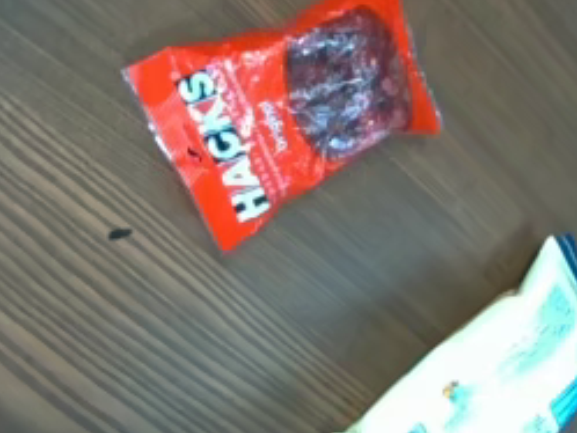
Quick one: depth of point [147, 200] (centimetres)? It's roughly 41.8 cm from the lens.
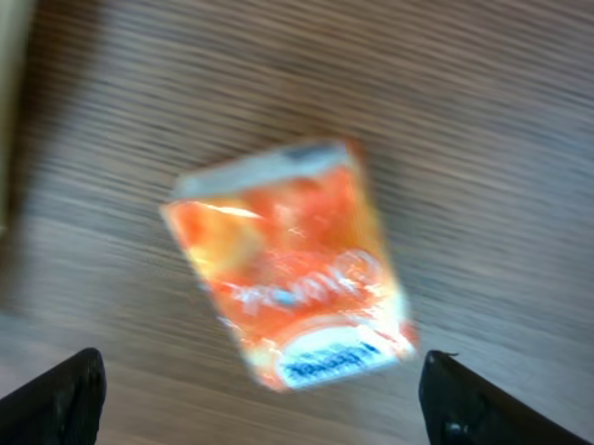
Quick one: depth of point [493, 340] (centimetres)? It's roughly 15.7 cm from the lens.
